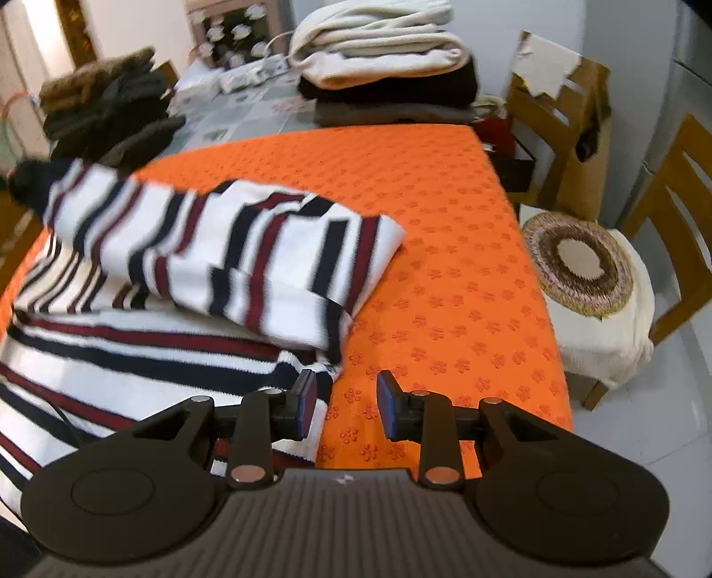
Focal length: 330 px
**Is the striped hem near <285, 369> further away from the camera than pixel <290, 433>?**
Yes.

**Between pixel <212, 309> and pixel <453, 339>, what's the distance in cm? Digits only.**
18.6

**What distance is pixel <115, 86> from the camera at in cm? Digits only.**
38.2

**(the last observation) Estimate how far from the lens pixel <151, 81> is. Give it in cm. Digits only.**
47.2

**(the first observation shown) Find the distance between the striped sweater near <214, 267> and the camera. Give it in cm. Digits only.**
25.1

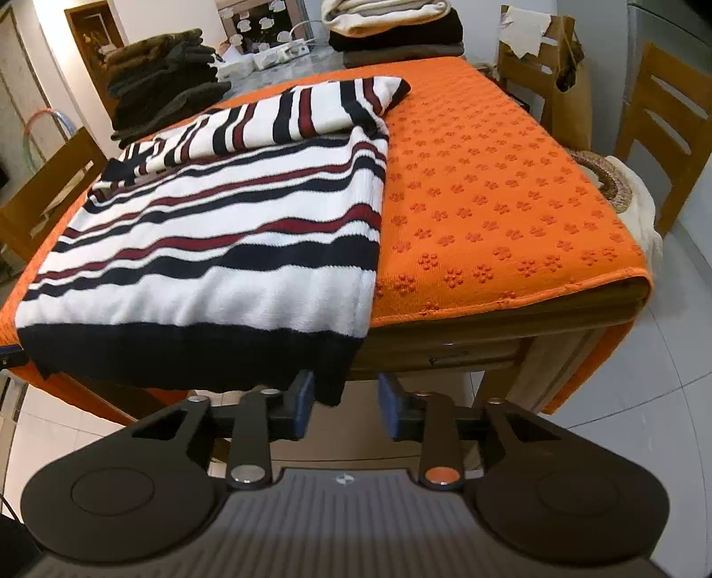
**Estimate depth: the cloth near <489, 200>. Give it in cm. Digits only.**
21.4

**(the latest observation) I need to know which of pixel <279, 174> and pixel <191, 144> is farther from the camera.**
pixel <191, 144>

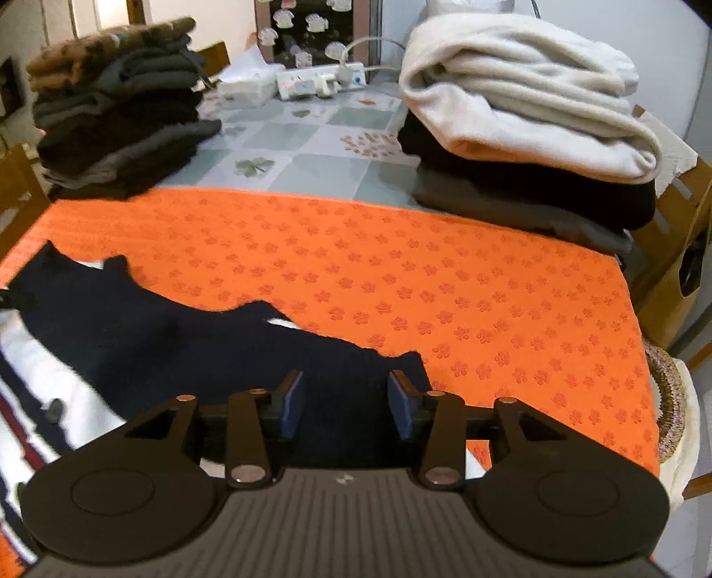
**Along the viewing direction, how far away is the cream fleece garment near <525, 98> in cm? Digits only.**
21.0

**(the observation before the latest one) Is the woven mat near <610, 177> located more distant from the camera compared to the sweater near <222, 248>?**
Yes.

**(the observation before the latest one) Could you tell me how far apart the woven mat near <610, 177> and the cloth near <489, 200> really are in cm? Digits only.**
88.0

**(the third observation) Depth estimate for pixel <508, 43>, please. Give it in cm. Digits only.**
19.4

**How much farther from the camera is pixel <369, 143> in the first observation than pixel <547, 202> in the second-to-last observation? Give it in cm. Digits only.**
22.6

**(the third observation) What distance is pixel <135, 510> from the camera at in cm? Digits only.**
3.9

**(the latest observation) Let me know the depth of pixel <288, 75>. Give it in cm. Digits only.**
53.9

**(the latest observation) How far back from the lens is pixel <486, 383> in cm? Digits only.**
19.9

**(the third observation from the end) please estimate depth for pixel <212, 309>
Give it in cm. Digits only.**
24.1

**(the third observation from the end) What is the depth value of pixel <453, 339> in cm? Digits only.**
24.1

